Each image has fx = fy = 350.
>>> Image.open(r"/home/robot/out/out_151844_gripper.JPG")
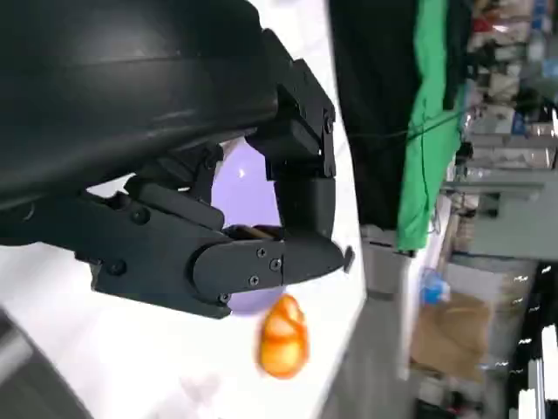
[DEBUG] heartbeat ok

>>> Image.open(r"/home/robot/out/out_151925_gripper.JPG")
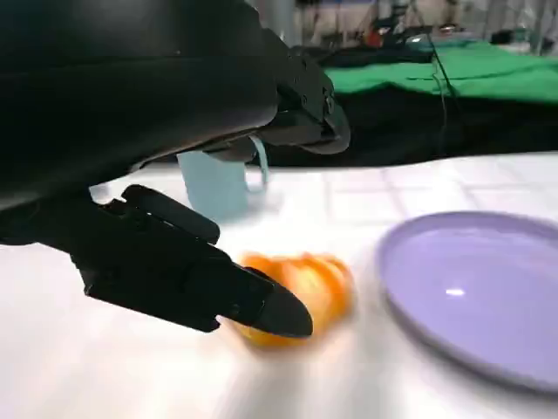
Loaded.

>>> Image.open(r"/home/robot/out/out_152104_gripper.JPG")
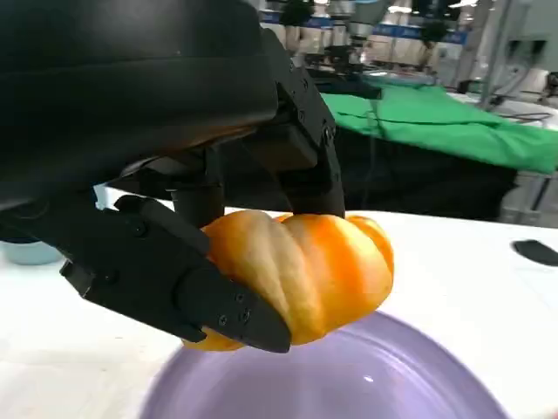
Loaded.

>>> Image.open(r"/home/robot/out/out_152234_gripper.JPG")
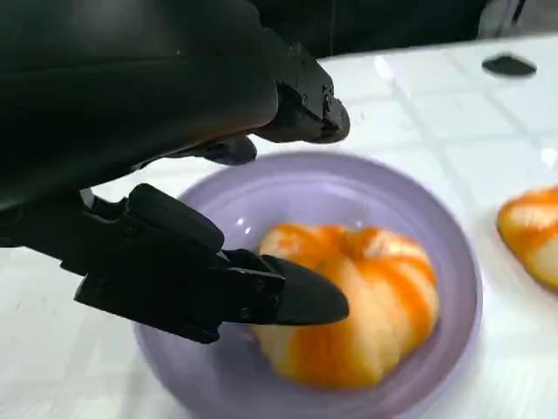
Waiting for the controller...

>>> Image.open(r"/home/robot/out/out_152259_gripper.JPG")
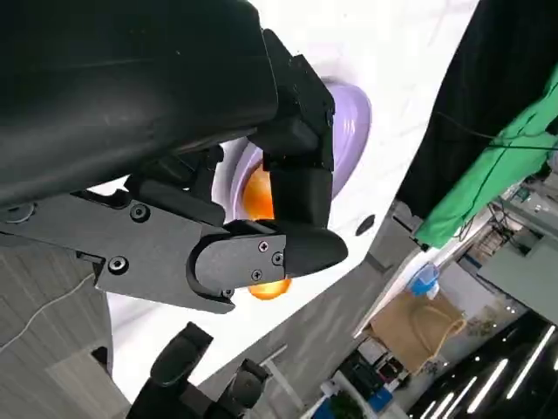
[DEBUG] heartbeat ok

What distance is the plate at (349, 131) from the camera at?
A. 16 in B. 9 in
A
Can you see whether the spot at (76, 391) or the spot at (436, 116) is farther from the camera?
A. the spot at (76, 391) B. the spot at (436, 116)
A
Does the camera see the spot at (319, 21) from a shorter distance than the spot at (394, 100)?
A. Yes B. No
A
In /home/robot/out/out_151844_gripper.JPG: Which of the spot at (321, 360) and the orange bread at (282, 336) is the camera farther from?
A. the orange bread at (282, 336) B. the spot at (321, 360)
B
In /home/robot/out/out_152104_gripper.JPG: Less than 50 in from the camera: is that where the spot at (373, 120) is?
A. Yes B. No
A
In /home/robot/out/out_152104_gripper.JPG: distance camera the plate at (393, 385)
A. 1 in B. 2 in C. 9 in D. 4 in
C
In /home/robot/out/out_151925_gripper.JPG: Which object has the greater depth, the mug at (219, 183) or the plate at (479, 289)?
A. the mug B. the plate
A
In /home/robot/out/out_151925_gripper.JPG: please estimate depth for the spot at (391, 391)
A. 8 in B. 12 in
A
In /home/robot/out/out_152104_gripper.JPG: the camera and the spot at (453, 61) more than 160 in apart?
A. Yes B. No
A
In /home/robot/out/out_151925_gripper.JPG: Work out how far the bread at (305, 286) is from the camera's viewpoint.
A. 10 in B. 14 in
A
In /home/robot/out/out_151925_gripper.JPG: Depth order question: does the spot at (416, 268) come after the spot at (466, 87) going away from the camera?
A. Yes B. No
B
